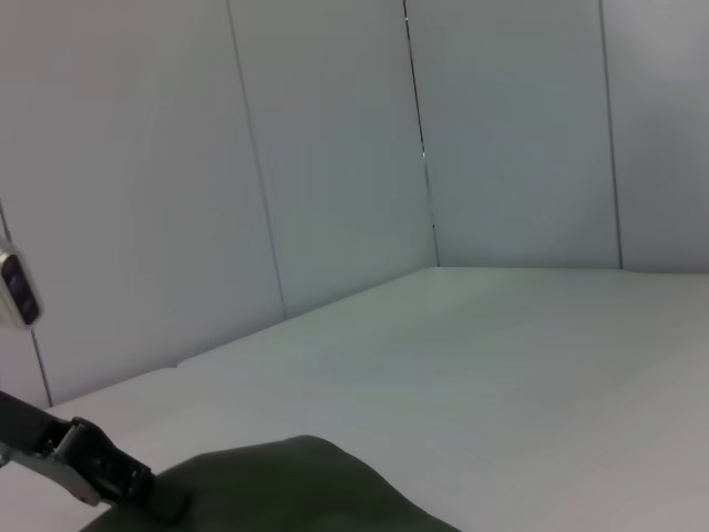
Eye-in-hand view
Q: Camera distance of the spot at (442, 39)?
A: 115.8 centimetres
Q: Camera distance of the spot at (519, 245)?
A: 115.9 centimetres
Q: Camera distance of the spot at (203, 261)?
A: 97.0 centimetres
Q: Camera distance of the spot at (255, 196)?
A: 101.9 centimetres
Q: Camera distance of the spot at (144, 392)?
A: 84.8 centimetres
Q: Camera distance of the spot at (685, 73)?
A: 90.7 centimetres
